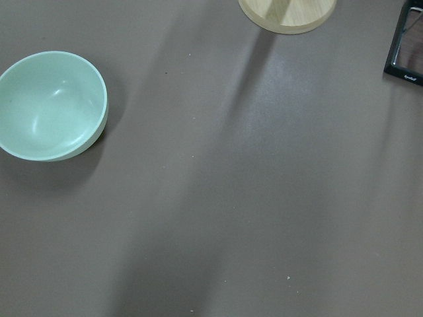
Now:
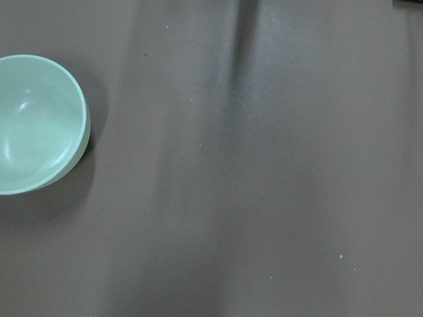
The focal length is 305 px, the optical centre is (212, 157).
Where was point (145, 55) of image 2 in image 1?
[166, 73]
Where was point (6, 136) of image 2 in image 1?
[36, 113]
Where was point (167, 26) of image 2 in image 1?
[189, 54]
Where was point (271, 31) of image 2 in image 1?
[275, 76]
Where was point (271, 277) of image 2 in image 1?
[225, 281]
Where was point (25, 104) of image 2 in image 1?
[59, 91]
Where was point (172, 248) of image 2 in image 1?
[147, 237]
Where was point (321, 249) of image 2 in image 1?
[273, 267]
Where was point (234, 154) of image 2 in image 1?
[219, 171]
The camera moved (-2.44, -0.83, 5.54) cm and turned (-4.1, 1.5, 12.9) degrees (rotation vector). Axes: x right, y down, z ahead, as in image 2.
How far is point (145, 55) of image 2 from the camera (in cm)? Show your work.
In image 1: (166, 73)
Lens distortion: small
Corrected for the turn = (166, 73) rotated by (4.1, -1.5, -12.9) degrees = (136, 62)
Parallax in x = 136 - 145 = -9 px, too small to triangulate
Depth ≈ 35.4 cm
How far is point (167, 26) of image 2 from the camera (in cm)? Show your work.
In image 1: (189, 54)
Lens distortion: small
Corrected for the turn = (189, 54) rotated by (4.1, -1.5, -12.9) degrees = (155, 38)
Parallax in x = 155 - 167 = -12 px
Pixels from centre = 155 - 212 = -57 px
Depth = (focal length · move right - pixels from centre · move ahead) / parallax = (305 · (-2.44) - (-57) · 5.54) / (-12) = (-744.2 - (-315.78)) / (-12) = -428.42 / (-12) = 35.7 cm
